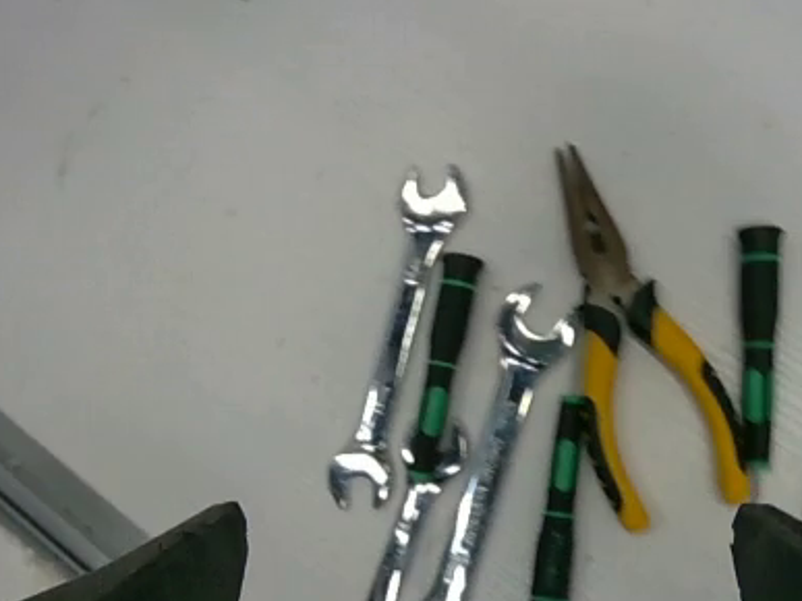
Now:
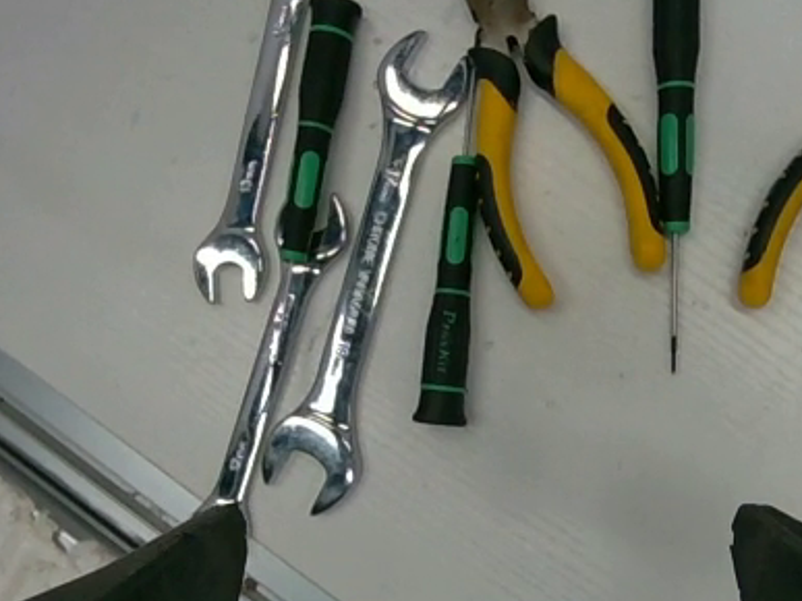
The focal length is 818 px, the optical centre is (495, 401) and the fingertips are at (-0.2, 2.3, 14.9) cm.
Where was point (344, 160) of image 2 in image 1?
[464, 391]
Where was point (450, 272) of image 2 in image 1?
[559, 498]
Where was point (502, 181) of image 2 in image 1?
[605, 418]
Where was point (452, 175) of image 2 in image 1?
[562, 411]
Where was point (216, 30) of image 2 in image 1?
[356, 271]
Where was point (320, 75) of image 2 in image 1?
[448, 323]
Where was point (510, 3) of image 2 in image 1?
[615, 268]
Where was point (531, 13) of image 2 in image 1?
[633, 277]
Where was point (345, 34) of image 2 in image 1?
[470, 286]
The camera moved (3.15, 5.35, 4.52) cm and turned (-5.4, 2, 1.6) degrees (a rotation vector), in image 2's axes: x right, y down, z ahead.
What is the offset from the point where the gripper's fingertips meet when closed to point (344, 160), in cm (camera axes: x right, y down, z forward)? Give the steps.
Match in image 1: (464, 391)
Lens distortion: small
With the camera's turn undone = (464, 391) rotated by (5.4, -2, -1.6) degrees = (434, 315)
Shift in y = 315 - 160 = 155 px
Pixels from centre = 315 - 401 = -86 px
Depth = (focal length * move down - pixels from centre * move ahead) / shift = (818 * 5.35 - (-86) * 4.52) / 155 = (4376.3 - (-388.72)) / 155 = 4765.02 / 155 = 30.7 cm
Right of the camera = (x - centre x) * depth / focal length = (344 - 495) * 30.7 / 818 = -5.7 cm
Down from the camera = (y - centre y) * depth / focal length = (160 - 401) * 30.7 / 818 = -9.0 cm
From the fingertips = (right, down, depth) - fingertips = (-5.7, -9.0, 30.7) - (-0.2, 2.3, 14.9) = (-5.5, -11.3, 15.8) cm
If I closed now, would that point be between the fingertips? no
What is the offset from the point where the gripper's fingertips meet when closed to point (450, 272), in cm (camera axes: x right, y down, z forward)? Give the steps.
Match in image 1: (559, 498)
Lens distortion: small
With the camera's turn undone = (559, 498) rotated by (5.4, -2, -1.6) degrees = (532, 419)
Shift in y = 419 - 272 = 147 px
Pixels from centre = 419 - 401 = 18 px
Depth = (focal length * move down - pixels from centre * move ahead) / shift = (818 * 5.35 - 18 * 4.52) / 147 = (4376.3 - 81.36) / 147 = 4294.94 / 147 = 29.2 cm
Right of the camera = (x - centre x) * depth / focal length = (450 - 495) * 29.2 / 818 = -1.6 cm
Down from the camera = (y - centre y) * depth / focal length = (272 - 401) * 29.2 / 818 = -4.6 cm
From the fingertips = (right, down, depth) - fingertips = (-1.6, -4.6, 29.2) - (-0.2, 2.3, 14.9) = (-1.4, -6.9, 14.3) cm
If I closed now, would that point be between the fingertips? no
